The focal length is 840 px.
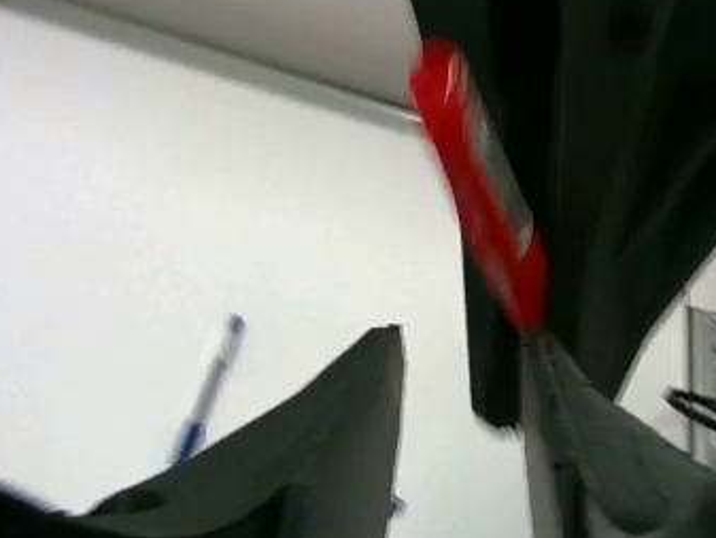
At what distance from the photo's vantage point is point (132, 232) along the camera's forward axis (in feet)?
2.057

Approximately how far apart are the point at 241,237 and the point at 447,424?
0.210m

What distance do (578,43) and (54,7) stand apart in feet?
2.562

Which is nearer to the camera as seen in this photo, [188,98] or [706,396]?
[706,396]

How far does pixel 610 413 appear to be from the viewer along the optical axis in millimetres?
98

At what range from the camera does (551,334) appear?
0.137 metres

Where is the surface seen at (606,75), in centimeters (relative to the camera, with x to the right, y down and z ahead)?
(3.9, -3.0, 12.6)

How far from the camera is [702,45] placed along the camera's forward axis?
0.138m

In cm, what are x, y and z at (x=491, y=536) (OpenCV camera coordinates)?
(8.1, 16.3, 50.3)

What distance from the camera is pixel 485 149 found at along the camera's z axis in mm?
131

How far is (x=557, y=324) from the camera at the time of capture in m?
0.146

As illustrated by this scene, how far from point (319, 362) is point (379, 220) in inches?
5.81

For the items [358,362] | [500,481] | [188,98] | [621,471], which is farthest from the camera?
[188,98]

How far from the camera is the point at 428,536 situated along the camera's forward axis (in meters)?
0.499

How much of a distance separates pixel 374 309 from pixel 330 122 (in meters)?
0.209

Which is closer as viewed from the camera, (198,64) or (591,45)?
(591,45)

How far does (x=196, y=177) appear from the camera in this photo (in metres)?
0.673

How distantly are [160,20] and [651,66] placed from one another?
793 millimetres

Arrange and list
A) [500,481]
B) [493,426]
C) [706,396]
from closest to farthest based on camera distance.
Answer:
[493,426], [500,481], [706,396]

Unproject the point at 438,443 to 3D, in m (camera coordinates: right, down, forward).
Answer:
(0.053, 0.113, 0.542)

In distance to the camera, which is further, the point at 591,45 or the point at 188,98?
the point at 188,98

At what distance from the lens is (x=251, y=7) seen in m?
0.811

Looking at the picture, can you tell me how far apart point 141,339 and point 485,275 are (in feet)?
1.498
